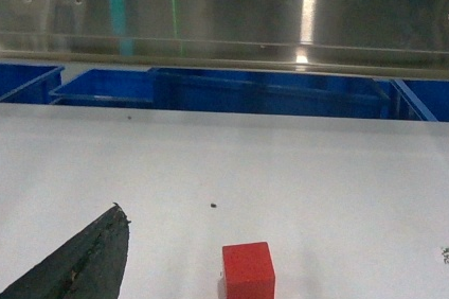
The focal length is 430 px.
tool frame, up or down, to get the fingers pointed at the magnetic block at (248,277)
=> You'd move down.
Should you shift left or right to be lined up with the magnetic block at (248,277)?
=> Looks like left.
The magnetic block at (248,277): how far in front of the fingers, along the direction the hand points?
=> Close to 0.129 meters.
